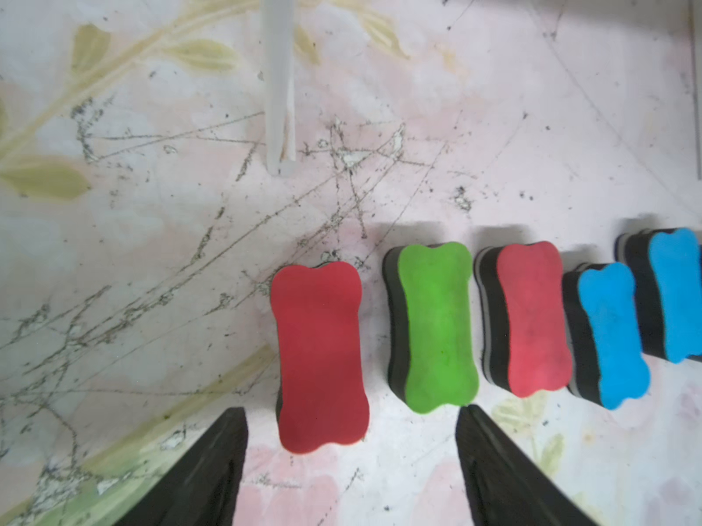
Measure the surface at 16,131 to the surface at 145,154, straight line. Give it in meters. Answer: Roughly 0.045 m.
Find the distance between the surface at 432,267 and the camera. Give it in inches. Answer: Close to 5.2 in.
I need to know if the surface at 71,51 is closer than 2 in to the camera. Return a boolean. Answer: False
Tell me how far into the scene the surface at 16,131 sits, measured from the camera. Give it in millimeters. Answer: It's roughly 114 mm from the lens.
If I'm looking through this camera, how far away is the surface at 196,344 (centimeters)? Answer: 12.9 cm or so.
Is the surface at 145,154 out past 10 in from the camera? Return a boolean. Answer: False
